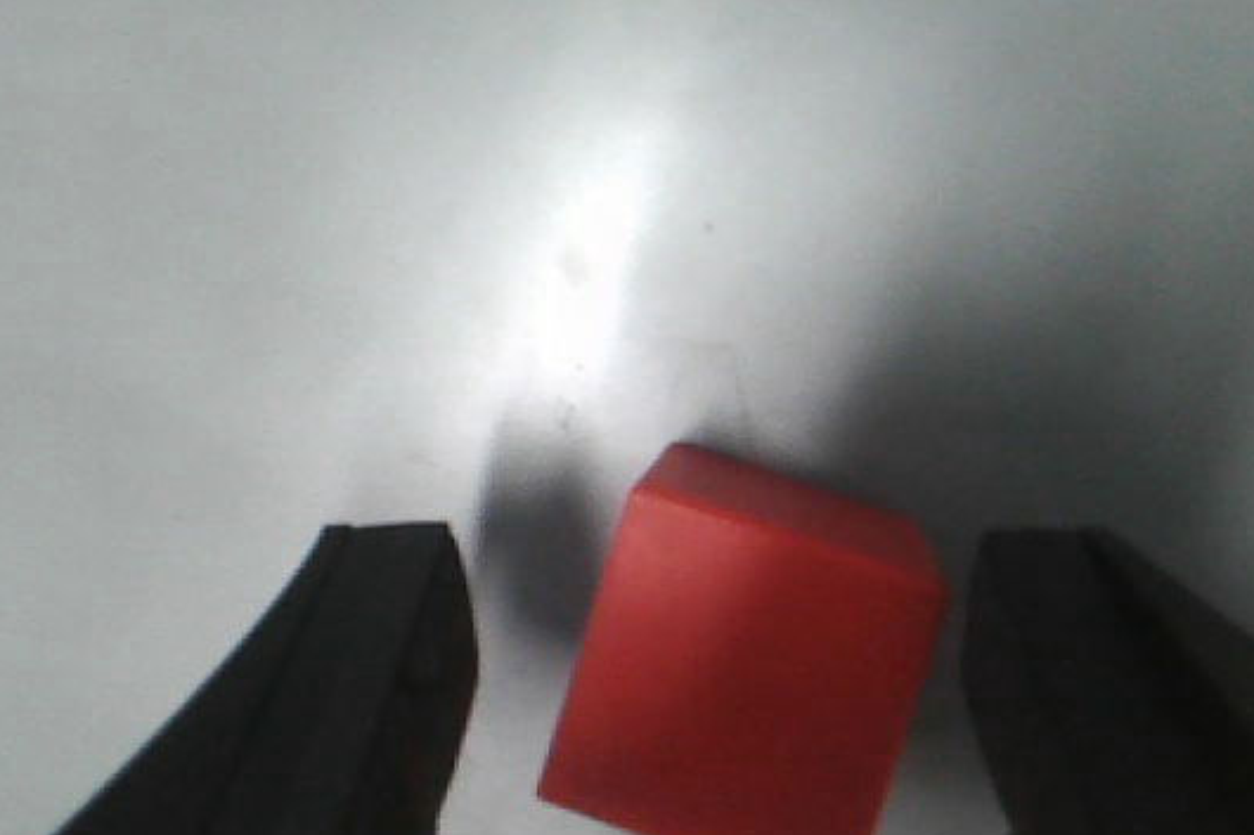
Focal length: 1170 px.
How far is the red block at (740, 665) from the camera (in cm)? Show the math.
Actual size ~ 3.5 cm
Edge pixels: (591, 616), (908, 722)
Size in pixels = sqrt((908 - 591)**2 + (722 - 616)**2) = 334 px
Distance from the camera = focal length * actual size / size in pixels = 1170 * 3.5 / 334 = 12.3 cm
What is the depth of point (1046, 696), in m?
0.091
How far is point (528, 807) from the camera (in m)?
0.168
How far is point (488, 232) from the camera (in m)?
0.166
